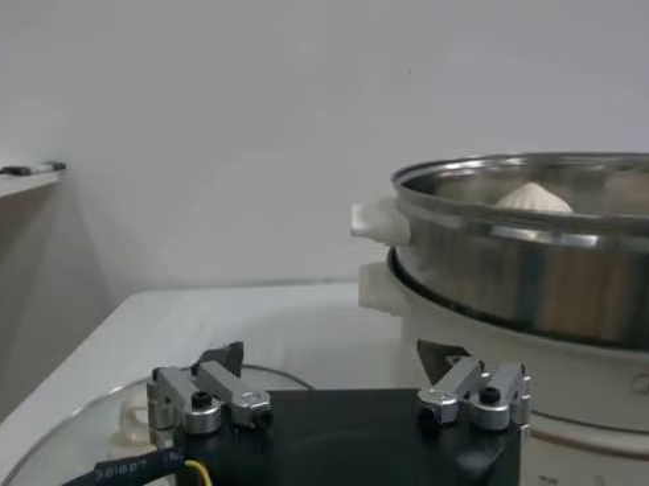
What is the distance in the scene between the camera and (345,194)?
688mm

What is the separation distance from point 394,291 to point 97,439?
30.6 centimetres

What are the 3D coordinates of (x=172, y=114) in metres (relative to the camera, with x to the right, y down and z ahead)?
(-0.230, -0.194, 0.647)

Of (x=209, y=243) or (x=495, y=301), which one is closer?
(x=495, y=301)

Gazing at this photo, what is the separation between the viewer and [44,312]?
29.02 inches

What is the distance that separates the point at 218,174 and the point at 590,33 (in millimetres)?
573

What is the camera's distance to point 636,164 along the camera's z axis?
42.9cm

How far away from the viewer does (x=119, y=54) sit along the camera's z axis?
620 millimetres

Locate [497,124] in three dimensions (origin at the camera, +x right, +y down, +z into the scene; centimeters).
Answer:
(25.8, -17.6, 65.7)

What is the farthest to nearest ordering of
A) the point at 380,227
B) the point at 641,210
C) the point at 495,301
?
the point at 641,210, the point at 380,227, the point at 495,301

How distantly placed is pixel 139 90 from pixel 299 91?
0.238 metres

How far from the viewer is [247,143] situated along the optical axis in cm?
66.2

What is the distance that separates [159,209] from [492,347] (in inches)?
22.41

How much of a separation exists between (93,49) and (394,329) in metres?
0.584

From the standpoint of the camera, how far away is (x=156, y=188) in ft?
2.230

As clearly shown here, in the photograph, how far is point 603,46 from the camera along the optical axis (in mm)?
625

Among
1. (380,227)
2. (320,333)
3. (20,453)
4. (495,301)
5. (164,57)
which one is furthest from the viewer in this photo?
(164,57)

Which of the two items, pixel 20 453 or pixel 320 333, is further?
pixel 320 333

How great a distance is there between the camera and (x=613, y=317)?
233mm

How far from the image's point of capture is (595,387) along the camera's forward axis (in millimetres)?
253

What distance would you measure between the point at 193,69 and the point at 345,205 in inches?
11.96

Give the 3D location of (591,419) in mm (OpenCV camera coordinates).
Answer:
(160, 105, 262)
